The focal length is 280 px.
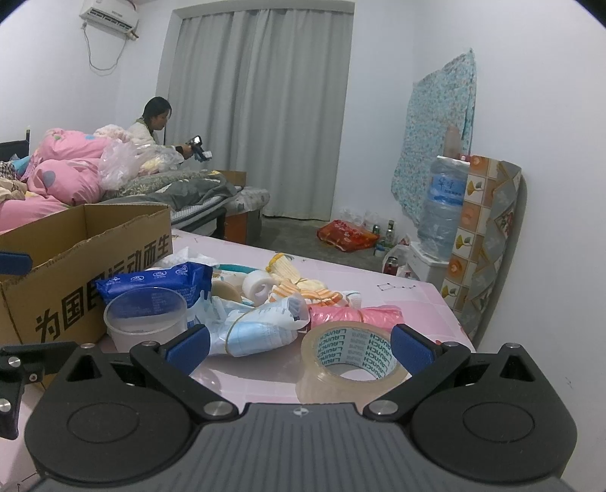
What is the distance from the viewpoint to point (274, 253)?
575 mm

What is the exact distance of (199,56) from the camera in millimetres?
2407

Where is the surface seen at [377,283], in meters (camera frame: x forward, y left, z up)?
(0.491, -0.133, -0.042)

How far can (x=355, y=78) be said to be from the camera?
7.319 ft

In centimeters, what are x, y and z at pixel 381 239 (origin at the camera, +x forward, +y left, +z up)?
(227.9, -65.7, 16.2)

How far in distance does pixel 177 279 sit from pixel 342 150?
8.282 feet

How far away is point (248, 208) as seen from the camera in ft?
5.262

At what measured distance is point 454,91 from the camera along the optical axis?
4.054 feet

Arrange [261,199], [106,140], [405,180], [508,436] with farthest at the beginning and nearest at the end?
[405,180], [261,199], [106,140], [508,436]

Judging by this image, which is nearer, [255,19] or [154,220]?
[154,220]

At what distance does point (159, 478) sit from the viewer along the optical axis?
1.27 inches

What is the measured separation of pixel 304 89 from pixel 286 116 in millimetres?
335

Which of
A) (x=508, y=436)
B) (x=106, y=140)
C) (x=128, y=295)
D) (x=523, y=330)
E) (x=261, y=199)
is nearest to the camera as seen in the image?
(x=508, y=436)

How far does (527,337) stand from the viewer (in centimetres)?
64.1

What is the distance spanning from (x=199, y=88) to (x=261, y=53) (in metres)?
0.763

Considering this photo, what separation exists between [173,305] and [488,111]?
1.373m

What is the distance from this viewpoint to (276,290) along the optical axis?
0.331 metres

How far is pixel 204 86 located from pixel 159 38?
87.6cm

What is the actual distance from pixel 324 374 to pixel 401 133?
258.0cm

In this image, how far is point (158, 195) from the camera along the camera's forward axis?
74.8 centimetres

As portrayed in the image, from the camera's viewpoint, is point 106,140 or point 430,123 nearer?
point 106,140

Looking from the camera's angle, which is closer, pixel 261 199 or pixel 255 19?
pixel 261 199

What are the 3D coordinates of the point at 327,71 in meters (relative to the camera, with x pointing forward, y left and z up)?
(2.357, -0.253, 1.858)
